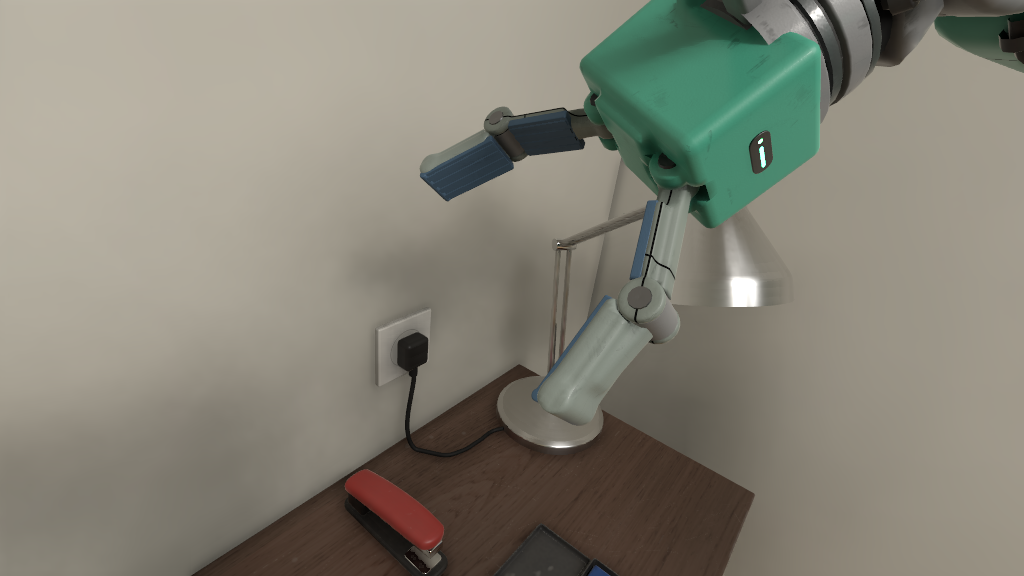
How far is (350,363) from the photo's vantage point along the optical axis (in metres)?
0.551

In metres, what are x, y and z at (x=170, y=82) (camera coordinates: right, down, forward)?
(-0.233, -0.140, 0.327)

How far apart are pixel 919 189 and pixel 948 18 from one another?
595mm

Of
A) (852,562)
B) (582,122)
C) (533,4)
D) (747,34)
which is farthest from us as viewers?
(852,562)

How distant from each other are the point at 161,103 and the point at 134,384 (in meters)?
0.216

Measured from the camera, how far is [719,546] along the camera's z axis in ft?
1.912

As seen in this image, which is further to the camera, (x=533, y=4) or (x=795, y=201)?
(x=795, y=201)

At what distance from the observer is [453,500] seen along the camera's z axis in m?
0.597

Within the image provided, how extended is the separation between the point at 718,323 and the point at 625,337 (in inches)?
32.08

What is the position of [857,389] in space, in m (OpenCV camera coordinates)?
(0.561, 0.165, 0.777)

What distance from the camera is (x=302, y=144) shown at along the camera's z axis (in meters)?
0.415

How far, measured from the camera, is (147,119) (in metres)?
0.324

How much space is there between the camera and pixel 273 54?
0.372 meters

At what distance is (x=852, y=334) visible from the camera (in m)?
0.760

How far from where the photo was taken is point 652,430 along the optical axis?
1042 mm

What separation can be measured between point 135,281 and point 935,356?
97.0cm

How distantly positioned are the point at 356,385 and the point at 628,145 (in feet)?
1.588

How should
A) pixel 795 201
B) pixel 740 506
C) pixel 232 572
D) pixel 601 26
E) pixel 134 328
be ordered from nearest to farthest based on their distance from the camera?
1. pixel 134 328
2. pixel 232 572
3. pixel 740 506
4. pixel 601 26
5. pixel 795 201

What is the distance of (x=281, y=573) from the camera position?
49.3 cm

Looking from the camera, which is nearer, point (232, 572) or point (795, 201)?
point (232, 572)

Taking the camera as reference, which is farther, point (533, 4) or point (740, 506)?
point (740, 506)

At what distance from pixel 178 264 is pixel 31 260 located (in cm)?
8.2

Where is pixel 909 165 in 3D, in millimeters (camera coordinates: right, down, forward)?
(550, -169, 662)
